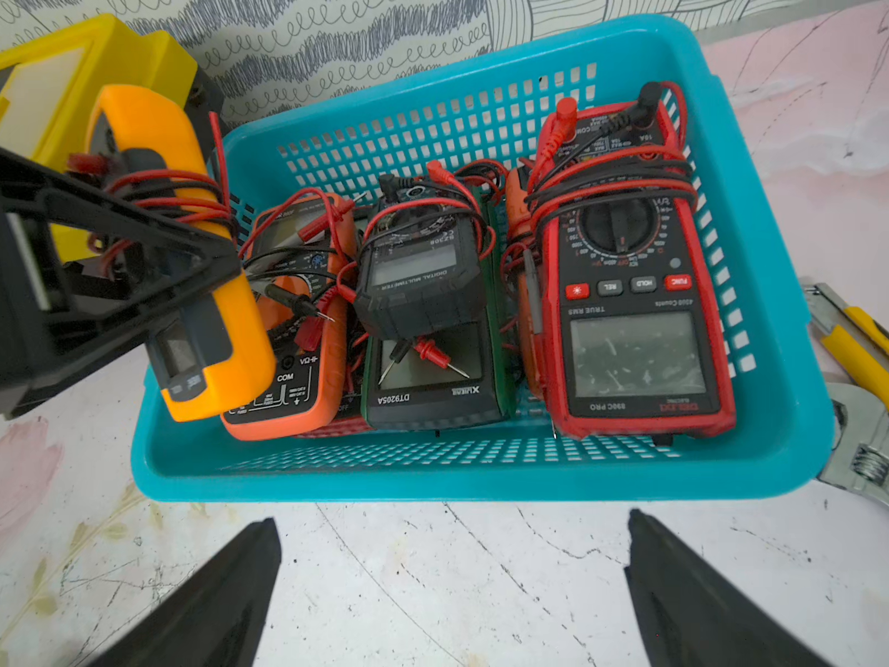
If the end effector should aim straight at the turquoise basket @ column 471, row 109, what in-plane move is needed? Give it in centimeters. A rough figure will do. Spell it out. right two centimetres, up ten centimetres
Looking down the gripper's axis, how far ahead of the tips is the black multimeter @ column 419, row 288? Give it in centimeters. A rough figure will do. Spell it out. eleven centimetres
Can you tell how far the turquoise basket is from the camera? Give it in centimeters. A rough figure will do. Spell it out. twenty-eight centimetres
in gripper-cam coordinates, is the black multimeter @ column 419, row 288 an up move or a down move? up
